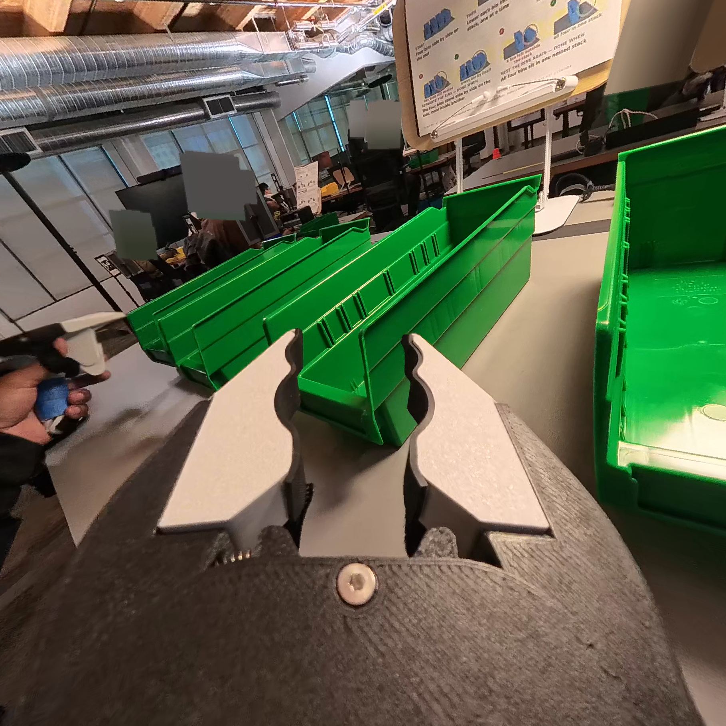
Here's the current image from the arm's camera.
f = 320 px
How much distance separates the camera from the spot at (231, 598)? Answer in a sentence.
That's 4.8 cm.
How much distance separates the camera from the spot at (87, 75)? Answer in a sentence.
That's 362.8 cm.
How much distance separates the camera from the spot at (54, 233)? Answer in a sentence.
That's 256.9 cm.
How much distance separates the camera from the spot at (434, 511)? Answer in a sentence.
That's 7.0 cm.
